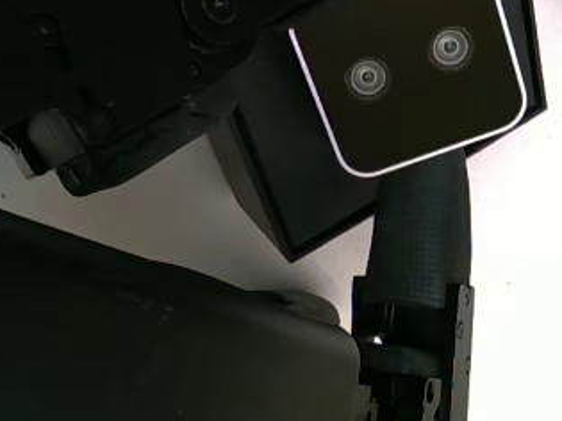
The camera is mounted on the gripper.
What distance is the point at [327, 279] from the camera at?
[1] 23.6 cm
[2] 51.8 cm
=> [1] 23.6 cm
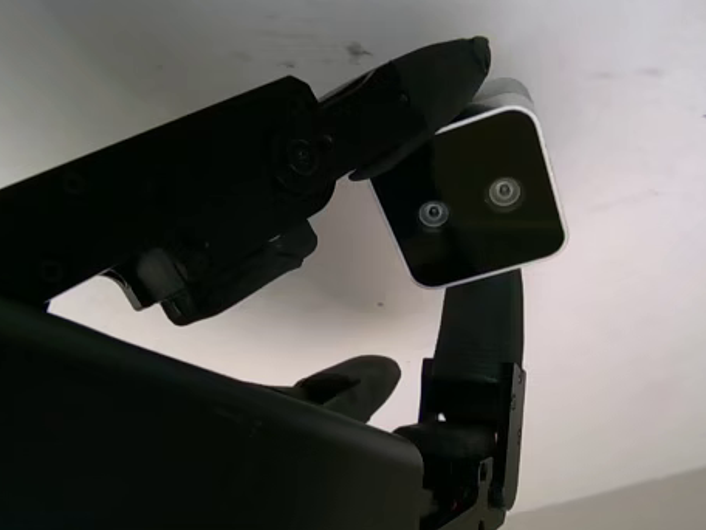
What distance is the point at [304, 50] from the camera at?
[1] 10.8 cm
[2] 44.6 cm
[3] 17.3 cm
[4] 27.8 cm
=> [3] 17.3 cm
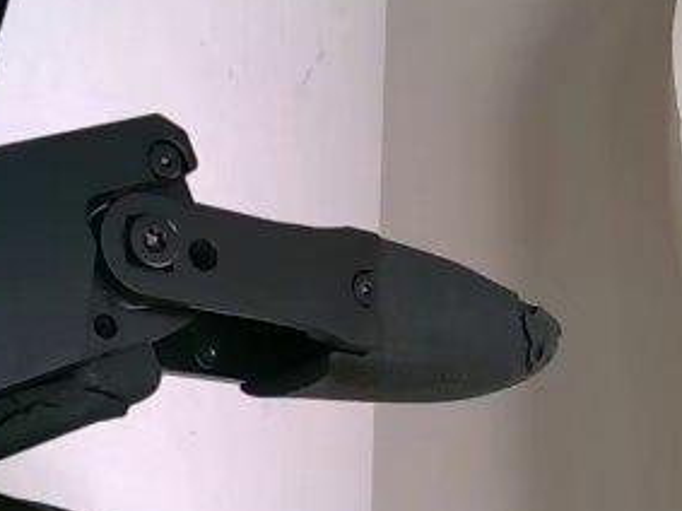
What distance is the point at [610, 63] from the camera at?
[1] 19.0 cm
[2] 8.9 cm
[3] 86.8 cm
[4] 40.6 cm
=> [3] 86.8 cm
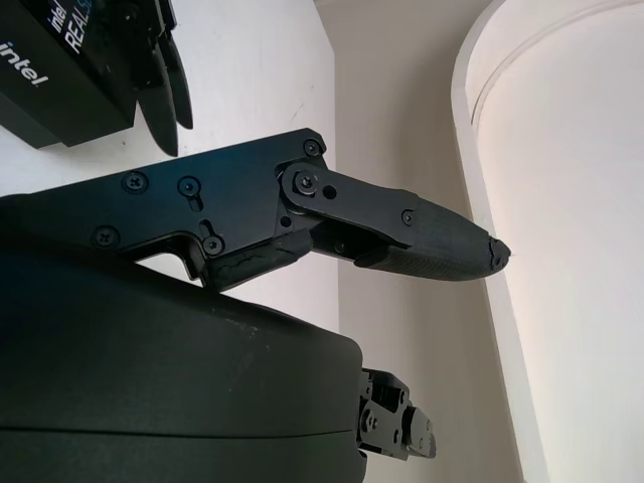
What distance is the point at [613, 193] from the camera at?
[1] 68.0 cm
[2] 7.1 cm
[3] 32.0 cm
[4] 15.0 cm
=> [1] 68.0 cm
